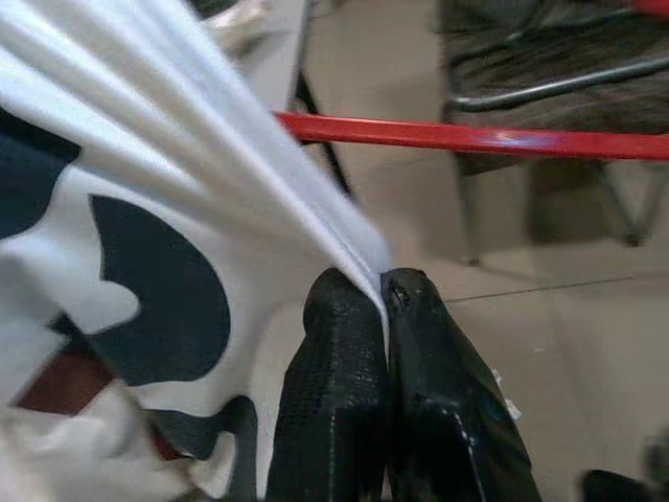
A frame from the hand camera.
What's the distance to the spot at (x=98, y=136) from the camera position?
1: 11 mm 2: 45 mm 3: 22 mm 4: 91 mm
4: 91 mm
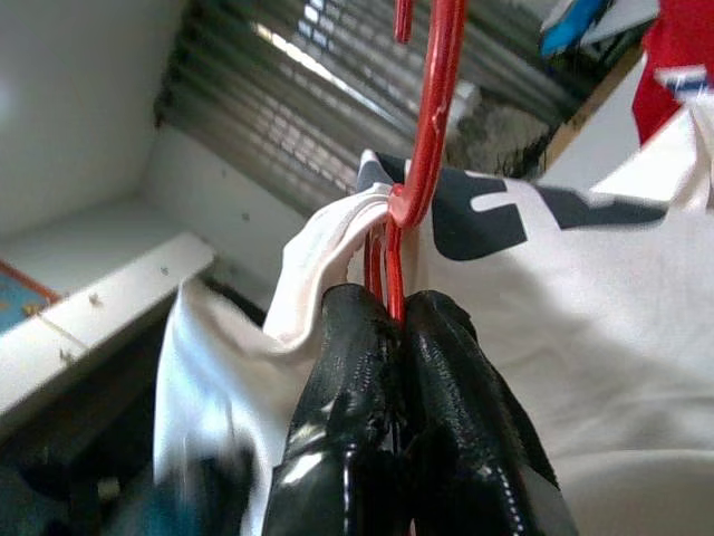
What's the distance to the spot at (x=673, y=180) from the camera position?
1: 717 mm 2: 327 mm
2: 327 mm
